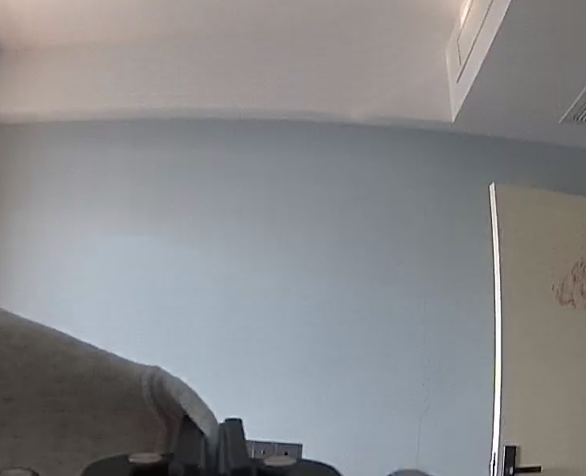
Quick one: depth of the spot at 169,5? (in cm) 234.8 cm from the camera.
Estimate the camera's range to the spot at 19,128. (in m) The spot at 19,128 sits about 2.579 m away.
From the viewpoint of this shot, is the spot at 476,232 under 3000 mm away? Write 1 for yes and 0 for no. 1
